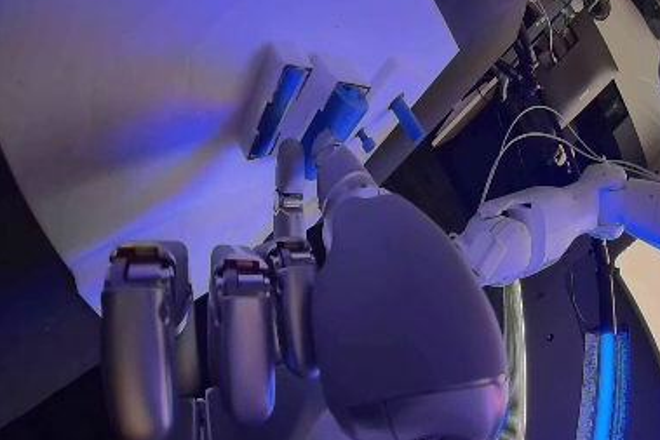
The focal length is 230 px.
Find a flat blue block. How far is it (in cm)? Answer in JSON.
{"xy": [281, 106], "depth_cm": 11.3}
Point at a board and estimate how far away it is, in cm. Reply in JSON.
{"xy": [176, 14], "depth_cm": 5.6}
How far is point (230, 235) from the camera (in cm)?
23.3
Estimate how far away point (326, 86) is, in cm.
11.5
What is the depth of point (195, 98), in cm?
8.7
